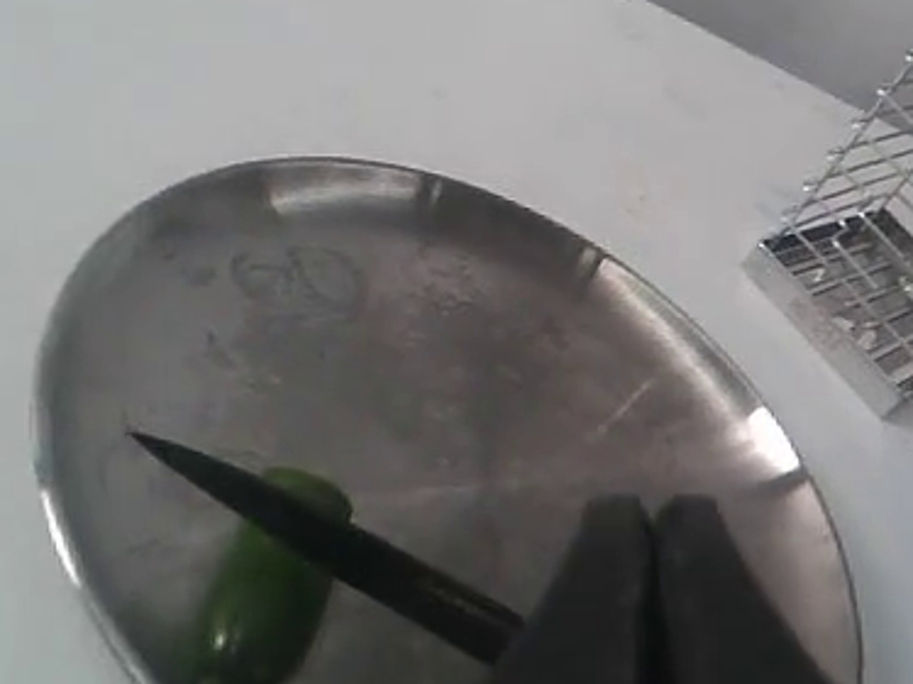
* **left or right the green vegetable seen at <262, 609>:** Left
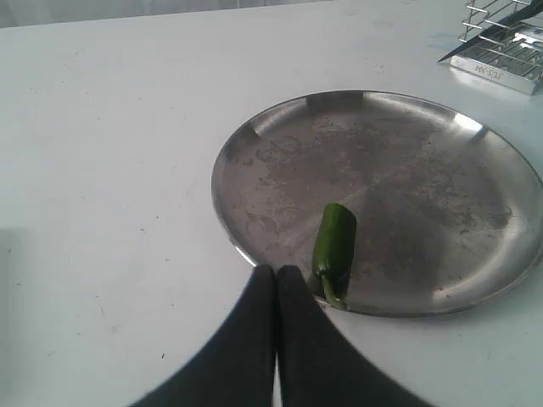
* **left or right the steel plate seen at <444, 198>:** Right
